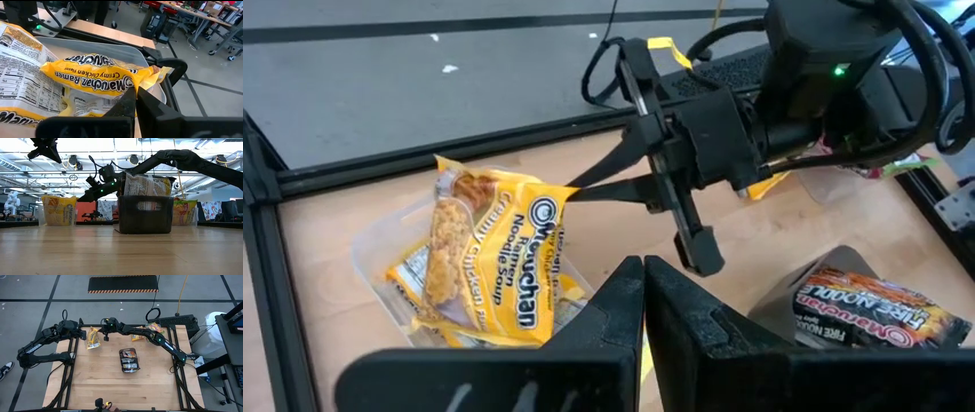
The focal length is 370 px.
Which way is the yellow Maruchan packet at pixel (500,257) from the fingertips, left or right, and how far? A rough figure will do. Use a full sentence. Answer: Measured sideways from the fingers, the position of the yellow Maruchan packet at pixel (500,257) is 4 inches left.
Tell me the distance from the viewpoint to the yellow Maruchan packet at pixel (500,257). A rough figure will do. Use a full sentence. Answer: The yellow Maruchan packet at pixel (500,257) has a depth from the camera of 11 inches.
